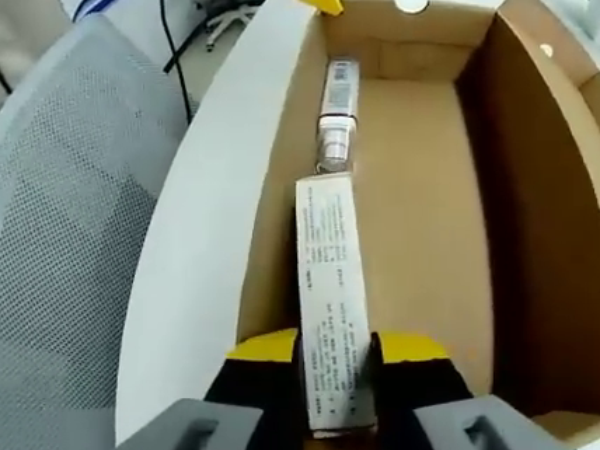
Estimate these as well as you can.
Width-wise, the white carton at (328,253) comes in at 1.0 inches.
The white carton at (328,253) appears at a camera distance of 4.8 inches.
